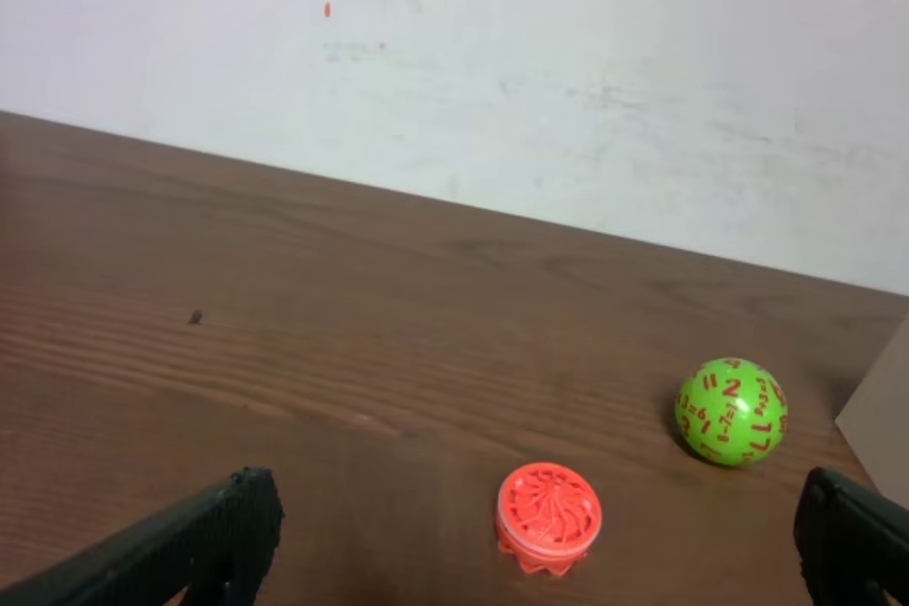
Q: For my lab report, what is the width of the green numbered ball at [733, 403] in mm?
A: 64 millimetres.
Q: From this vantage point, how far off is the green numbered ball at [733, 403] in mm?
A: 316 millimetres.
